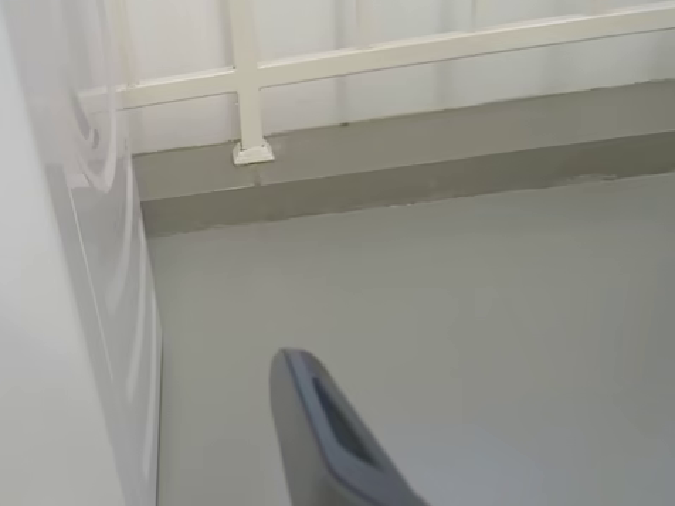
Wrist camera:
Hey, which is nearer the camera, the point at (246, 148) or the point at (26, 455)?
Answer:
point at (26, 455)
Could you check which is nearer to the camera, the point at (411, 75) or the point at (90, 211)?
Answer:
point at (90, 211)
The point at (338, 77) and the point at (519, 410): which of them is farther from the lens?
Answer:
point at (338, 77)
